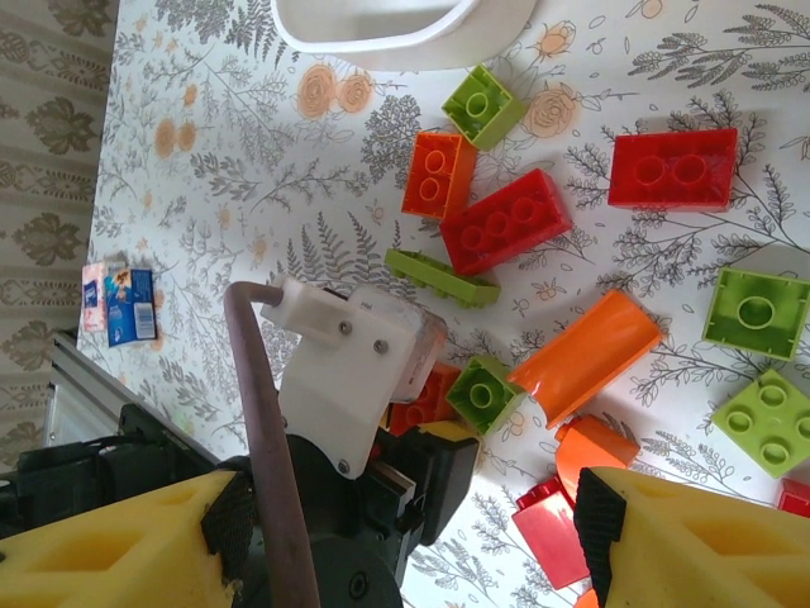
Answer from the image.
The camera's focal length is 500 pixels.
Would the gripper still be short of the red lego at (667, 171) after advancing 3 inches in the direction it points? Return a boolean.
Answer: true
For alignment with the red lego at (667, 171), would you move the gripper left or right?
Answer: right
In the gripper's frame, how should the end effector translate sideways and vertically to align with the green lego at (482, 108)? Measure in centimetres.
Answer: 4.3 centimetres right / 5.4 centimetres up
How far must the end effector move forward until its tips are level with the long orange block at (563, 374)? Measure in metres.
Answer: 0.130 metres
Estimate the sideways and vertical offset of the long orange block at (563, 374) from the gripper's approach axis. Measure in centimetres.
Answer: 7.4 centimetres right / 5.9 centimetres down
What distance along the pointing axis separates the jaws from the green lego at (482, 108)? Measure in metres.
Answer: 0.230 metres
